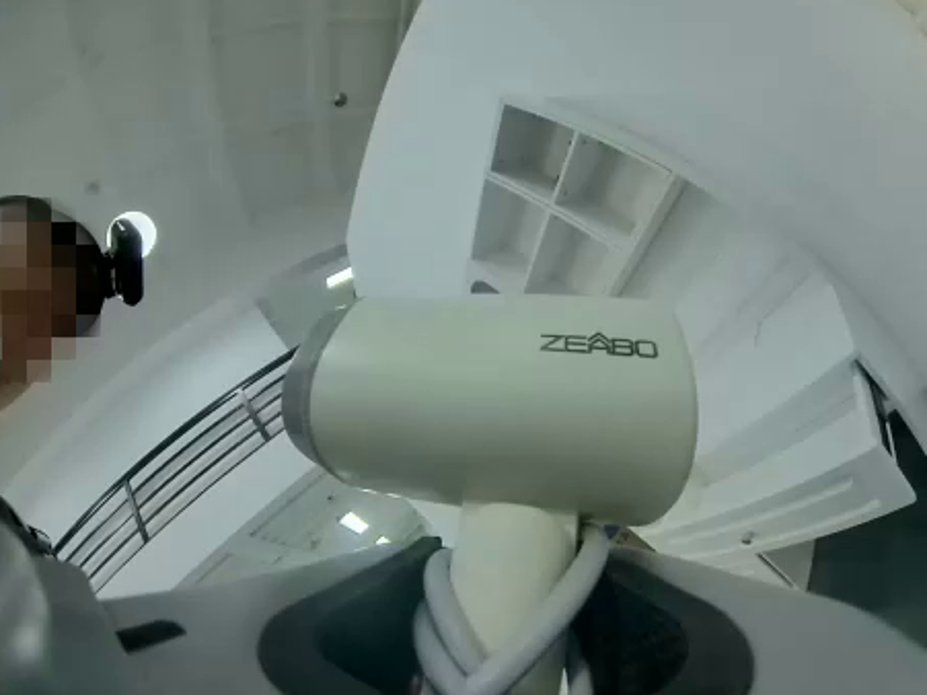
<question>Determine the physical width of the white barrel.</question>
<answer>2.5 inches</answer>
